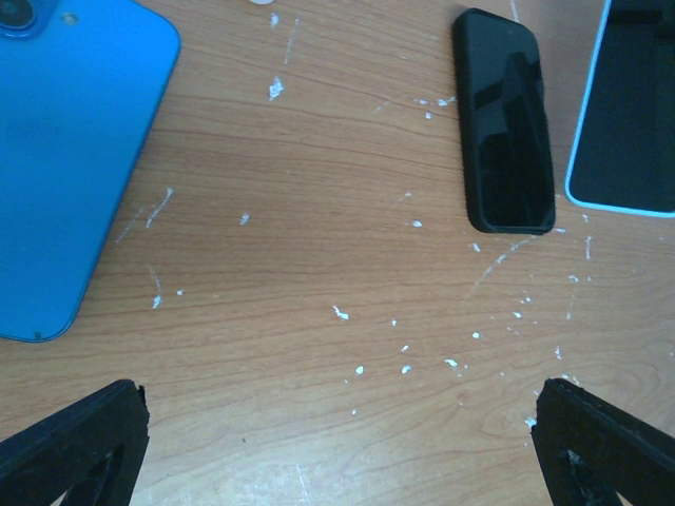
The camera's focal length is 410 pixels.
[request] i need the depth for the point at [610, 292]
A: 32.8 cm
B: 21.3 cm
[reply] A
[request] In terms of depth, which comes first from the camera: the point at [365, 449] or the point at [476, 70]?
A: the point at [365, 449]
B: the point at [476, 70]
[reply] A
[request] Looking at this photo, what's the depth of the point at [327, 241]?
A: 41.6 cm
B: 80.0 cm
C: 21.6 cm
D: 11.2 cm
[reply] C
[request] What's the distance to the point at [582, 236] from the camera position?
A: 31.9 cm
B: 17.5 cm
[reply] A
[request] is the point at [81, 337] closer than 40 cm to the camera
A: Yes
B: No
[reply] A
